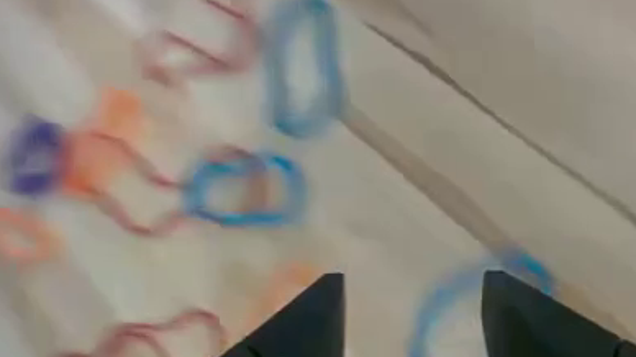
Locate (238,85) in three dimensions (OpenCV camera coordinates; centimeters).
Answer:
(-4.2, -5.0, 29.8)

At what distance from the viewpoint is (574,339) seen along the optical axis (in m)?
0.071

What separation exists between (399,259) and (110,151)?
0.205 metres

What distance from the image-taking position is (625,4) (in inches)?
7.80

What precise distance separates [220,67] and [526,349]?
258 mm

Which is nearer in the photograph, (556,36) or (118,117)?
(556,36)

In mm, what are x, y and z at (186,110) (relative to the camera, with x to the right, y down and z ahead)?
(-74, -38, 317)

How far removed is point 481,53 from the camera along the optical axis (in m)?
0.227

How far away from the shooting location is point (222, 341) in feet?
0.938

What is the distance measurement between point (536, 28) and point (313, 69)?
0.108 m

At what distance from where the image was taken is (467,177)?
0.224 metres

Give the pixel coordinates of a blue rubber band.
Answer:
(446, 334)

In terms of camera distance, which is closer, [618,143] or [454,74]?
[618,143]

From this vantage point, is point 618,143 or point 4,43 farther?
point 4,43

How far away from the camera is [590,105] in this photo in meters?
0.200

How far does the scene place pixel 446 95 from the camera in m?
0.234

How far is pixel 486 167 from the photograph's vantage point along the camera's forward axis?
22.0cm

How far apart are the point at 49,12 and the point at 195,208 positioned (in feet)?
0.655
